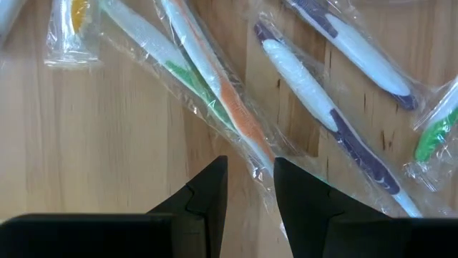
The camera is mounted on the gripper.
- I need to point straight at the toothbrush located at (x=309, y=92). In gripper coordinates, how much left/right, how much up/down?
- 1.3 inches right, 1.3 inches up
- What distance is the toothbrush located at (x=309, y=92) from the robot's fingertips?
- 2.2 inches
